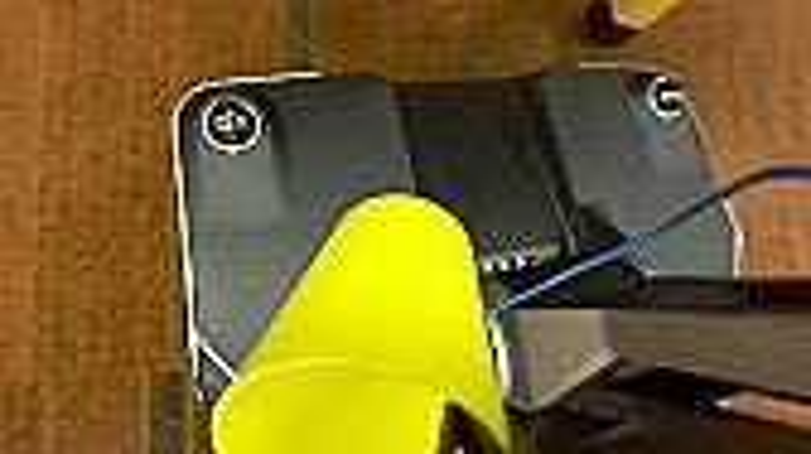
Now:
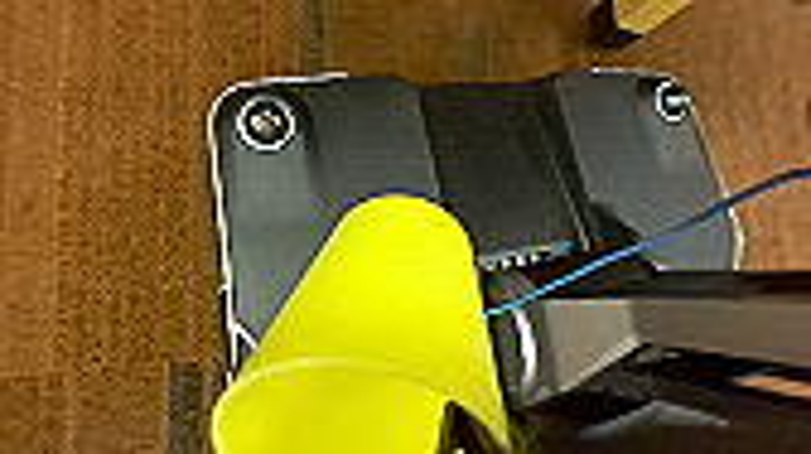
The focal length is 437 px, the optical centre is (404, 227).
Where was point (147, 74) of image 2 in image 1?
[127, 76]
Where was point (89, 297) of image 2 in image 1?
[66, 302]
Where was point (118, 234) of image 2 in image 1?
[98, 239]
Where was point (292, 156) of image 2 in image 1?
[258, 158]
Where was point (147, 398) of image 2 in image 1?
[126, 407]
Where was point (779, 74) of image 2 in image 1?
[788, 69]
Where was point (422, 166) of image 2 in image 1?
[398, 167]
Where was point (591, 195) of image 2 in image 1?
[578, 197]
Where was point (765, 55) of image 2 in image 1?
[772, 49]
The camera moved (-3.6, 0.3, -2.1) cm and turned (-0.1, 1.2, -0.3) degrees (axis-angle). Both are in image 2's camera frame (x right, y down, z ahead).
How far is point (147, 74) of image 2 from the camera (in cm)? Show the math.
Same point in image 1: (127, 76)
Lens distortion: small
Corrected for the turn = (127, 76) rotated by (0.1, -1.2, 0.3) degrees = (115, 72)
Disparity in x = 115 − 147 = -32 px
Pixels from centre = 115 − 404 = -289 px
Depth = (focal length × move right − pixels from centre × move ahead) ÷ disparity = (437 × (-3.6) − (-289) × (-2.1)) ÷ (-32) = (-1573.2 − 606.9) ÷ (-32) = -2180.1 ÷ (-32) = 68.1 cm
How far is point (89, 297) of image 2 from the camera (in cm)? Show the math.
Same point in image 1: (66, 302)
Lens distortion: small
Corrected for the turn = (66, 302) rotated by (0.1, -1.2, 0.3) degrees = (51, 301)
Disparity in x = 51 − 89 = -38 px
Pixels from centre = 51 − 404 = -353 px
Depth = (focal length × move right − pixels from centre × move ahead) ÷ disparity = (437 × (-3.6) − (-353) × (-2.1)) ÷ (-38) = (-1573.2 − 741.3) ÷ (-38) = -2314.5 ÷ (-38) = 60.9 cm
